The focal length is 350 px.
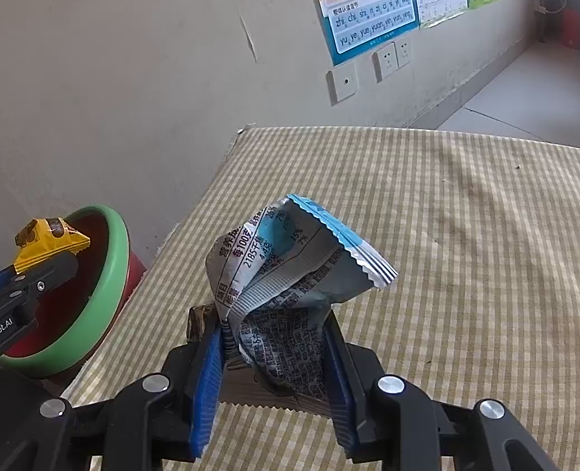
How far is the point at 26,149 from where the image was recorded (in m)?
0.425

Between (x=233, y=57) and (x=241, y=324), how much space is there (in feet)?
2.009

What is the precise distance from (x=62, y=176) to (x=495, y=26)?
5.664ft

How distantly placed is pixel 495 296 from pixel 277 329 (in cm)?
20.7

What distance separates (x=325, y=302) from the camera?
4.33 inches

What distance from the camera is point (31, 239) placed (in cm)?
16.9

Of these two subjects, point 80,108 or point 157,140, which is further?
point 157,140

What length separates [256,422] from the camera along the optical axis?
0.217m

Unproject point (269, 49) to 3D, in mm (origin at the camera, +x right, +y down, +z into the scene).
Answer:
(-37, -376, 624)

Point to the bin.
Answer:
[100,295]

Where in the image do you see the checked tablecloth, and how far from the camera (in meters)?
(491, 250), 0.261 meters

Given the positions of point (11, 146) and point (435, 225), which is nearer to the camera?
point (435, 225)

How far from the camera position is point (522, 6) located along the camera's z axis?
127.1 cm

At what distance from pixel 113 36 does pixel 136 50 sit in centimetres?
5.0

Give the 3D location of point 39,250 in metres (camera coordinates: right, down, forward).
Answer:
(-0.151, 0.009, 0.169)

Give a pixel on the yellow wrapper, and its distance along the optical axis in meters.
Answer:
(46, 239), 0.173 meters

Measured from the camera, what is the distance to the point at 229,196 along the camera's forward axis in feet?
1.312

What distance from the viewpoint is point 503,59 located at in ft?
4.299

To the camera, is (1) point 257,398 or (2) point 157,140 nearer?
(1) point 257,398

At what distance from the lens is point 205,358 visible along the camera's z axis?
3.46 inches
